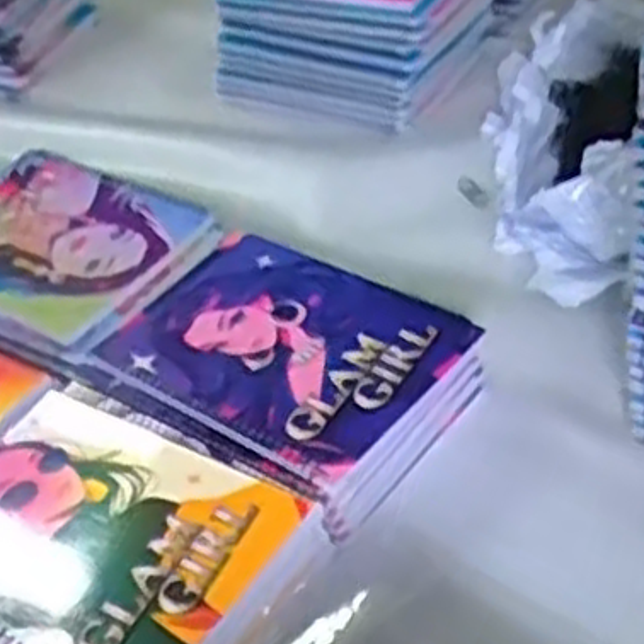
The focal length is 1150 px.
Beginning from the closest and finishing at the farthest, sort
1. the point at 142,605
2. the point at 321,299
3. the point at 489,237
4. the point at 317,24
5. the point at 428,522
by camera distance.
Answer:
the point at 142,605, the point at 428,522, the point at 321,299, the point at 489,237, the point at 317,24

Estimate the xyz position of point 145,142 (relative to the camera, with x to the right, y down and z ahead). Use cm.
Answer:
(-15.3, -15.6, 101.4)

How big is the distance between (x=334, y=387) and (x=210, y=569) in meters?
0.137

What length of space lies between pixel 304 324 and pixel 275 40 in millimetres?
353

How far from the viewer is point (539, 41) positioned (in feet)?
2.852

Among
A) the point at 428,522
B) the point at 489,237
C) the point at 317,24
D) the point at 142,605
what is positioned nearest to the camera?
the point at 142,605

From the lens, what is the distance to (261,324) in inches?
28.24

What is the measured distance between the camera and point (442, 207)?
34.89 inches

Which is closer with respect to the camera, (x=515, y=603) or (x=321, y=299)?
(x=515, y=603)

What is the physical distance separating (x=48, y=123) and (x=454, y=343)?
55.7 centimetres

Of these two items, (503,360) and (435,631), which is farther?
(503,360)

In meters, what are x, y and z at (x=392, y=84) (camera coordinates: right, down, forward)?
(0.058, -0.192, 0.937)

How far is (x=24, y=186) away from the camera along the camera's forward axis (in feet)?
2.863

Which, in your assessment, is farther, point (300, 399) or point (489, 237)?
point (489, 237)

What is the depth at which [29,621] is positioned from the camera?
0.569 meters

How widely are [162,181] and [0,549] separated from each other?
1.395 feet

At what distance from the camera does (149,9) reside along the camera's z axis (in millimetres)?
1213

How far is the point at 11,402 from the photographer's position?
27.63 inches

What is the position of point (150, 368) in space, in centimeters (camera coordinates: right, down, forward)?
(-10.3, 2.9, 69.9)

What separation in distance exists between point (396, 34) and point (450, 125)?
85 mm

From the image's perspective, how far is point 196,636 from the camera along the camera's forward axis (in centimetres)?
54.8

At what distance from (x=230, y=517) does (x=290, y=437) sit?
0.063 m

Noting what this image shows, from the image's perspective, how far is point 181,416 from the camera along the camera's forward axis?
670mm
